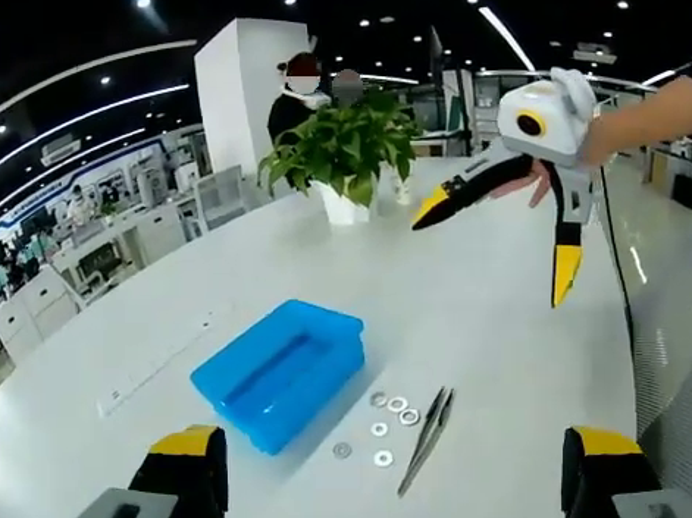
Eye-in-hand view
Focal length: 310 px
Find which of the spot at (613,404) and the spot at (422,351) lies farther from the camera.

the spot at (422,351)

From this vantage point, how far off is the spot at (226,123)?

303.3 centimetres

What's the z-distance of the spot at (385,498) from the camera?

18.3 centimetres

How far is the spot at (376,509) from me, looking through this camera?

17.5 centimetres

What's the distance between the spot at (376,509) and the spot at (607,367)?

27.4 centimetres

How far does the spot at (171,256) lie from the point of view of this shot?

92.4 centimetres

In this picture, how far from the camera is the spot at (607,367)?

22.6 centimetres

